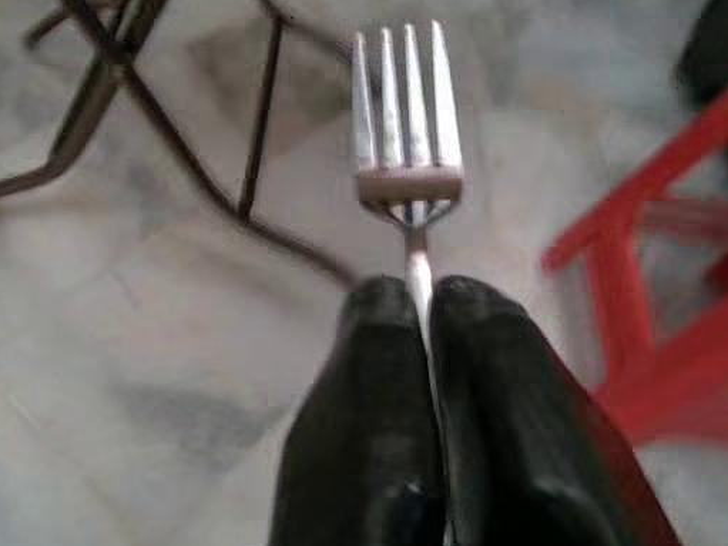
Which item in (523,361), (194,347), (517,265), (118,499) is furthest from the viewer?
(517,265)

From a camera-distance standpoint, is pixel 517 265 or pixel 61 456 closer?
pixel 61 456

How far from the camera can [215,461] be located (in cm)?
68.4

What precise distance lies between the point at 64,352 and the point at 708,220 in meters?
0.955

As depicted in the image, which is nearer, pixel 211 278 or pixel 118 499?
pixel 118 499

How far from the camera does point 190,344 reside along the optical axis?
0.755 m

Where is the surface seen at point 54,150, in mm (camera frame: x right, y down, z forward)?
(-424, -168, 756)

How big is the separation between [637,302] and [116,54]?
0.653 metres

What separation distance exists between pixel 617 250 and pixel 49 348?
0.749 m

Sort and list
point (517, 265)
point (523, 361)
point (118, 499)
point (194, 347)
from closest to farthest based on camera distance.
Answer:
point (523, 361), point (118, 499), point (194, 347), point (517, 265)

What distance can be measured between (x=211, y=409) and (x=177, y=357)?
3.41 inches

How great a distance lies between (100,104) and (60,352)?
320 mm

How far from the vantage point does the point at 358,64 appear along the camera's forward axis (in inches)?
5.24

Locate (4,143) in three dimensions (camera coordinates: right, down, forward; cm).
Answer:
(-54.2, -19.6, 82.7)

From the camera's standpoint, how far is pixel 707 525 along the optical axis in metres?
0.807

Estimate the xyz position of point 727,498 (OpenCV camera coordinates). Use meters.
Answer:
(0.508, 0.315, 0.828)

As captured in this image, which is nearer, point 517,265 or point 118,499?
point 118,499

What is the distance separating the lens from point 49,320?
74.0 centimetres

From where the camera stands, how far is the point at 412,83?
0.429 ft

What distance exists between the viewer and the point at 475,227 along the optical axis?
90.5 cm

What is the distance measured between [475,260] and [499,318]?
814mm

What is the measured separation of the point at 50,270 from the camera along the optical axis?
76.8 cm

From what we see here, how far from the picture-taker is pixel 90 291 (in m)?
0.765
